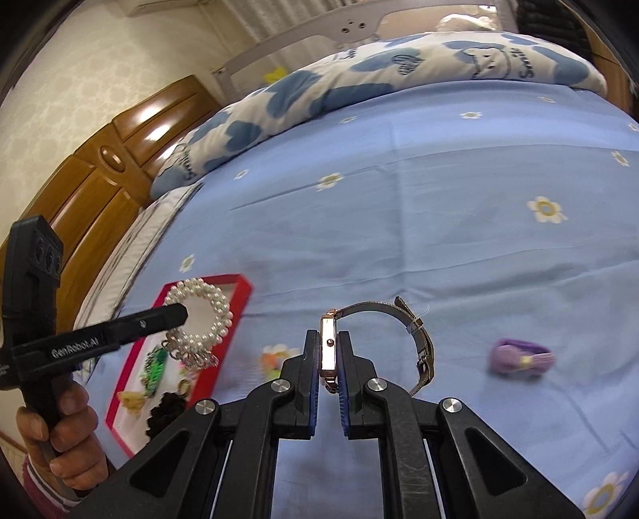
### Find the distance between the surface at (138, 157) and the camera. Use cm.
about 86.1 cm

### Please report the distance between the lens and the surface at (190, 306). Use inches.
about 7.4 in

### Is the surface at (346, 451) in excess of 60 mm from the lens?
yes

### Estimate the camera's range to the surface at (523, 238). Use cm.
about 18.8 cm

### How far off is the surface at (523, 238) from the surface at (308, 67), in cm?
about 88.2 cm

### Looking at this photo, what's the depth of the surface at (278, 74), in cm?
about 115.7 cm

